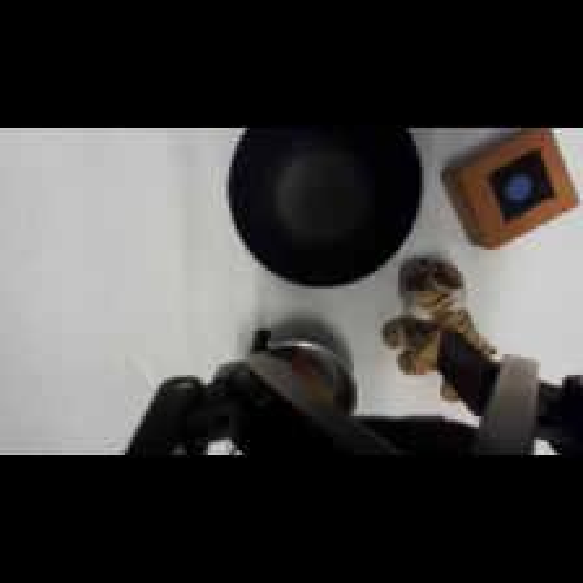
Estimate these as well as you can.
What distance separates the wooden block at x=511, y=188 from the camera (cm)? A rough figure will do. 30
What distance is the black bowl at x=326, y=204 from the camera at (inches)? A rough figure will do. 14
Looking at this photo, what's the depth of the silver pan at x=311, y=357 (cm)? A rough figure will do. 38
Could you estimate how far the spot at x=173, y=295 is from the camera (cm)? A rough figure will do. 38
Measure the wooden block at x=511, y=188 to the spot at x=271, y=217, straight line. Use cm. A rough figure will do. 24
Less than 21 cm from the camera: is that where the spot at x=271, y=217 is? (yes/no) No.
